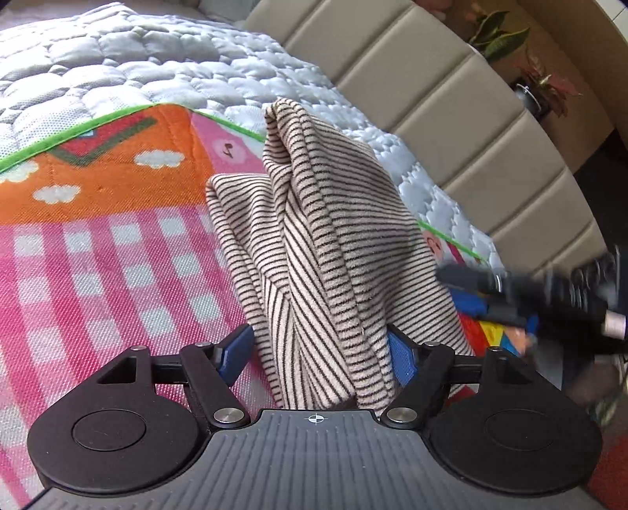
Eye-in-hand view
(1) What distance is point 193,125 from the camera at?
Solution: 0.22 meters
(2) What distance is point 417,179 from the camera at?
Solution: 0.57 meters
(3) What distance is point 192,142 from the camera at?
Solution: 0.21 meters
(4) What distance is point 495,99 from the camera at?
Solution: 0.52 meters
(5) What distance is point 219,299 from the camera at?
Solution: 0.16 meters
